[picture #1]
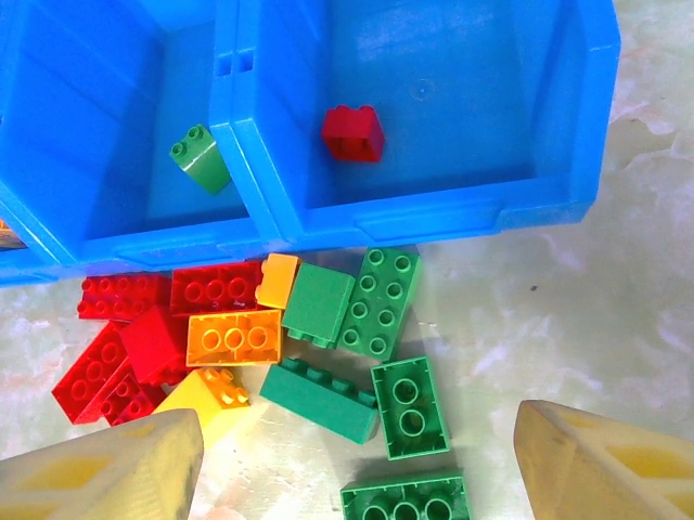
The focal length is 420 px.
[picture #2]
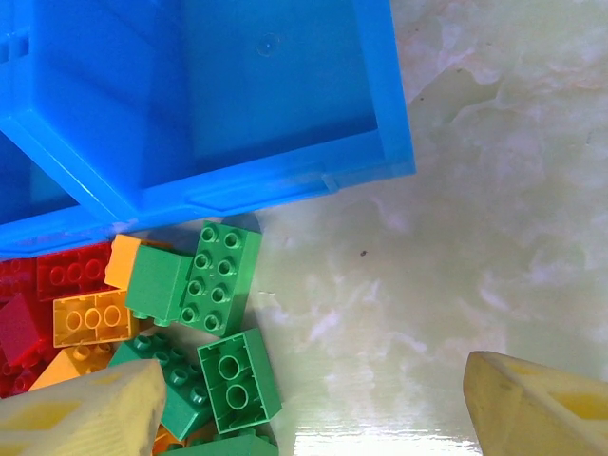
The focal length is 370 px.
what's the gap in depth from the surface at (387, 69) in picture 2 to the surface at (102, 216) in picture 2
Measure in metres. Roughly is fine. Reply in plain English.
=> Measured from the camera, the surface at (102, 216) in picture 2 sits behind the surface at (387, 69) in picture 2 by 0.05 m.
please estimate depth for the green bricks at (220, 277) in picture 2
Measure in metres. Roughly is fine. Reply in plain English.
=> The camera is separated from the green bricks at (220, 277) in picture 2 by 0.21 m.
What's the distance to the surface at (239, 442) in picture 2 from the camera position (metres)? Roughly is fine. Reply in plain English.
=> The estimated depth of the surface at (239, 442) in picture 2 from the camera is 0.19 m.
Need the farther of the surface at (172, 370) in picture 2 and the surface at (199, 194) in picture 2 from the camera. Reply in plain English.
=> Between the surface at (172, 370) in picture 2 and the surface at (199, 194) in picture 2, the object deeper in the scene is the surface at (172, 370) in picture 2.
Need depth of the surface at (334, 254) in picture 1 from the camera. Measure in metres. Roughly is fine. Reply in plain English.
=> In camera coordinates, the surface at (334, 254) in picture 1 has a depth of 0.27 m.
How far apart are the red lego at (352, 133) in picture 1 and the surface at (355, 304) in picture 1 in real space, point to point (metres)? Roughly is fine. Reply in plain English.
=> distance from the red lego at (352, 133) in picture 1 to the surface at (355, 304) in picture 1 is roughly 0.10 m
